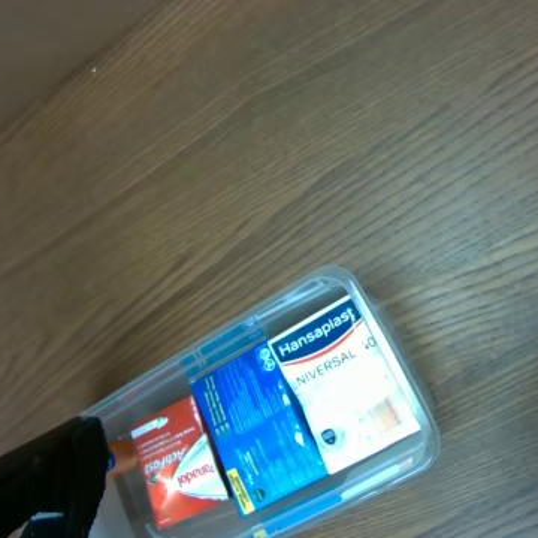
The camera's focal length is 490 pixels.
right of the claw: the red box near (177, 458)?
no
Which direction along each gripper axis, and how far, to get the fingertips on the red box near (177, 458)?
left by 5.0 inches, down by 9.2 inches and forward by 8.7 inches
